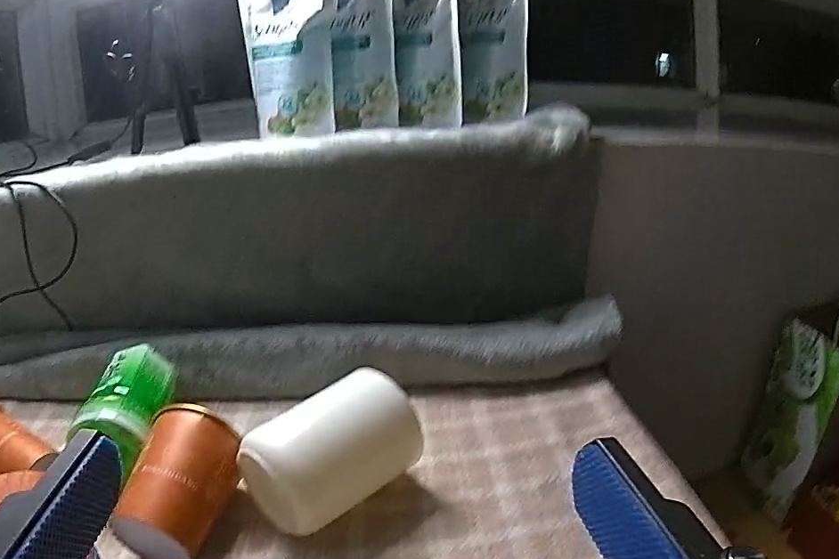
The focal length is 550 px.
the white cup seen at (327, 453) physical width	6.8 centimeters
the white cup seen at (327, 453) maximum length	10.9 centimeters
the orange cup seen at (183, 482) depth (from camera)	28.5 centimeters
